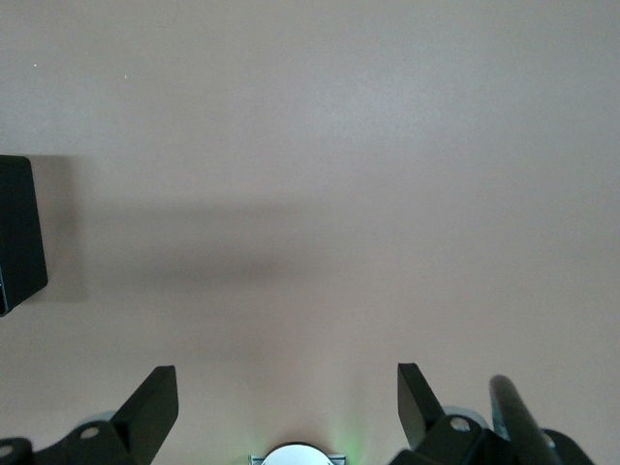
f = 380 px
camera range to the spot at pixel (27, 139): 0.59 m.
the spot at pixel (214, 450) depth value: 0.72 m.
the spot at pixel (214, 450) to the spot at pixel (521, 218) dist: 0.71 m.
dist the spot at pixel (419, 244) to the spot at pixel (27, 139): 0.66 m.
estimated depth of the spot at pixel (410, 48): 0.56 m.
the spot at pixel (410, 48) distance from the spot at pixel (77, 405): 0.86 m.
